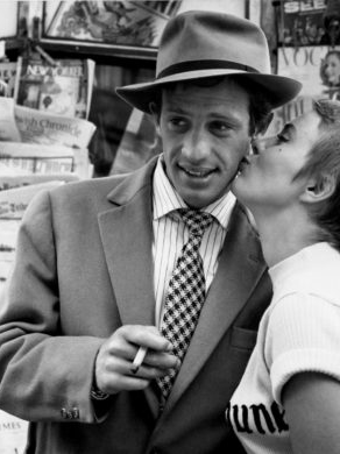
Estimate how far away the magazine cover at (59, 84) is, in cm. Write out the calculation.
Opposite edges: (14, 88), (93, 88)
True size: about 36.3 cm
Size in pixels = 93 - 14 = 79 px
Focal length: about 760 px
Depth = focal length * true size / size in pixels = 760 * 36.3 / 79 = 349.2 cm
